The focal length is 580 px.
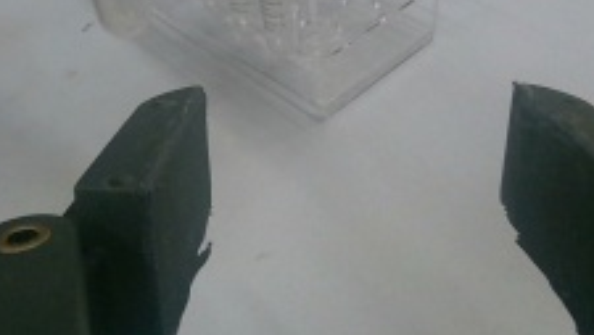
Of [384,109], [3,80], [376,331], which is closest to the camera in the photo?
[376,331]

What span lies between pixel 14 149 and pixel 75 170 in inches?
1.36

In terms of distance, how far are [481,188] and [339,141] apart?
0.06 m

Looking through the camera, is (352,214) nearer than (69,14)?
Yes

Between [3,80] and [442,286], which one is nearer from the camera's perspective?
[442,286]

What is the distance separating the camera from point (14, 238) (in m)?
0.07

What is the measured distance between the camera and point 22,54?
30.2 cm

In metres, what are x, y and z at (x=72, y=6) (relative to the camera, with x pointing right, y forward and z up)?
(-0.129, 0.328, 0.093)

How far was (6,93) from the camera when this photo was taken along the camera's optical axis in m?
0.28

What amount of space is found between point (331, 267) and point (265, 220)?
0.03m

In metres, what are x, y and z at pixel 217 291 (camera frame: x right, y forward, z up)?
(-0.027, 0.199, -0.042)

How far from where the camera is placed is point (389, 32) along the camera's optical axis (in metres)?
0.28

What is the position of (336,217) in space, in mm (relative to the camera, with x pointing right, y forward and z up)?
(15, 215, -18)

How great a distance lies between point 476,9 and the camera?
297mm

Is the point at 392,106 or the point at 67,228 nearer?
the point at 67,228

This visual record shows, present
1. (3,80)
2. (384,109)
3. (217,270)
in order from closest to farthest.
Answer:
(217,270)
(384,109)
(3,80)

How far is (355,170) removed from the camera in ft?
0.75

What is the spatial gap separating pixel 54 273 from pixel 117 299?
0.045ft

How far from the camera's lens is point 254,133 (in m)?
0.25

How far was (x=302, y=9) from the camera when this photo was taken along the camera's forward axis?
218 millimetres

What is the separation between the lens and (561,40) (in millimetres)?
274

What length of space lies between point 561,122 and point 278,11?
0.549ft
